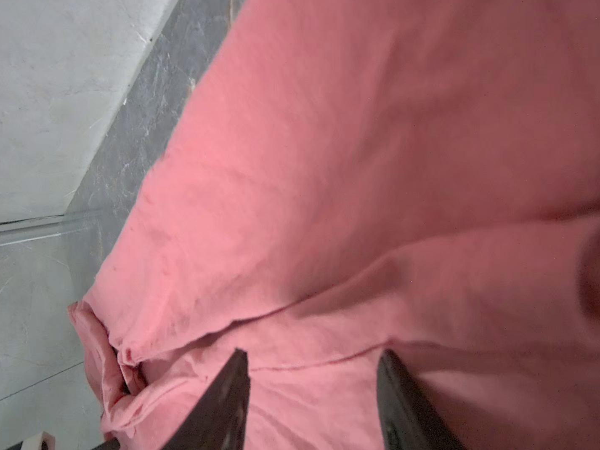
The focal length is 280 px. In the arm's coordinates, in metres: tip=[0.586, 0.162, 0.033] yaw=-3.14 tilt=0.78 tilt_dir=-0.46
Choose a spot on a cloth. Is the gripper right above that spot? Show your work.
Cloth: at (442, 176)
Spot straight below the gripper: (334, 344)
Error right in the image ≈ 0.033 m
Error up in the image ≈ 0.058 m
Image right, in the arm's axes = (cos(yaw), sin(yaw)) = (cos(-3.14), sin(-3.14)) = (-1.000, -0.002)
Image up, in the arm's axes = (-sin(yaw), cos(yaw)) = (0.002, -1.000)
Move = error right · image right + error up · image up = 0.033 · (-1.000, -0.002) + 0.058 · (0.002, -1.000) = (-0.033, -0.058) m
Goal = tip + move = (0.586, 0.162) + (-0.033, -0.058) = (0.553, 0.104) m
Length of the move = √((-0.033)² + (-0.058)²) = 0.067 m
Lined up (within 0.02 m)? 0.067 ≥ 0.02, so no
